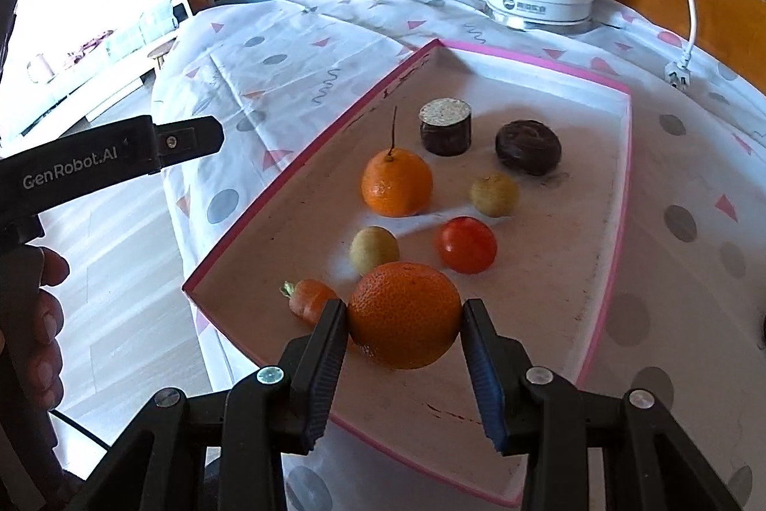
**Question:** Compared with the shallow pink-rimmed cardboard tray at <619, 215>, is the red tomato-like fruit at <467, 245> further right or left in the photo?
**Answer:** Left.

**Question:** At a 5 centimetres opening, is the red tomato-like fruit at <467, 245> too wide for the gripper fingers? (yes/no)
**Answer:** No.

**Question:** Which direction, right or left, gets the small carrot at <310, 300> over to the shallow pink-rimmed cardboard tray at <619, 215>?
**Answer:** Right.

**Question:** Toward which side of the frame must the small tan round fruit at <374, 251> be moved to get to the shallow pink-rimmed cardboard tray at <619, 215>? Say left or right.
**Answer:** Right.

**Question:** Compared to the small carrot at <310, 300>, is the shallow pink-rimmed cardboard tray at <619, 215> down or up on screen?
**Answer:** Up.

